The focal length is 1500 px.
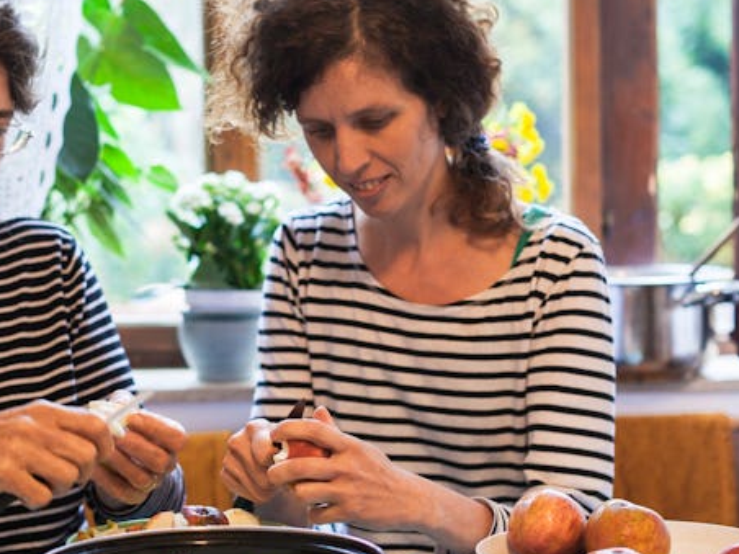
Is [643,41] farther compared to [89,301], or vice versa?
[643,41]

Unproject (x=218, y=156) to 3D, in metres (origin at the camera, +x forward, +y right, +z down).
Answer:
(2.72, -0.28, -0.22)

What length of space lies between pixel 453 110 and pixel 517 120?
742 mm

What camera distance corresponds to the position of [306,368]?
1.94 m

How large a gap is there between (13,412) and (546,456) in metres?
0.65

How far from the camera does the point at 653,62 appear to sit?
2.76 meters

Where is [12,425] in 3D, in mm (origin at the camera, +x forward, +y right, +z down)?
(1293, -313, 130)

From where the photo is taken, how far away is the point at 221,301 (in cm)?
245

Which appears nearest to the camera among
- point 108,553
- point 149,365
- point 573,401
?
point 108,553

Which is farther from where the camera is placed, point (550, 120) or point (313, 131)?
point (550, 120)

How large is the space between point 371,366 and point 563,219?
30 cm

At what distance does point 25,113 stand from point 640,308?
1083mm

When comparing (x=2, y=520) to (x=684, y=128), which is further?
(x=684, y=128)

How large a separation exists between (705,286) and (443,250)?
28.3 inches

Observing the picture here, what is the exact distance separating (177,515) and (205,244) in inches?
44.1

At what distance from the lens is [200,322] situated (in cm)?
247

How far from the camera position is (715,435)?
2.17 m

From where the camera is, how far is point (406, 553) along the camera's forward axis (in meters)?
1.85

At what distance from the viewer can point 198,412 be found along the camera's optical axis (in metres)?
2.50

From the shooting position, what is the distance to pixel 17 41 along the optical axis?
1.78 meters

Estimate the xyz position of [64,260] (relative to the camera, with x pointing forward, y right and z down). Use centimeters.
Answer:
(191, -39, -2)

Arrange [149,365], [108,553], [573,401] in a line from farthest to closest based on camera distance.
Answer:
[149,365] > [573,401] > [108,553]

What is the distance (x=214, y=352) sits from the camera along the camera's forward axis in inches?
98.0
